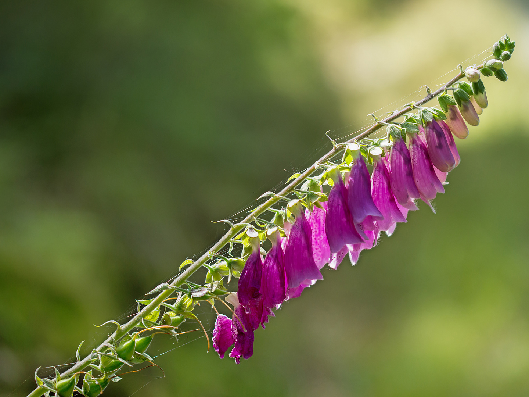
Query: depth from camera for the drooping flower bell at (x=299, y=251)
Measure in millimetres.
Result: The drooping flower bell at (x=299, y=251) sits about 329 mm away.
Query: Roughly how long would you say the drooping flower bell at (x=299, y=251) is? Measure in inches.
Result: Approximately 1.9 in.
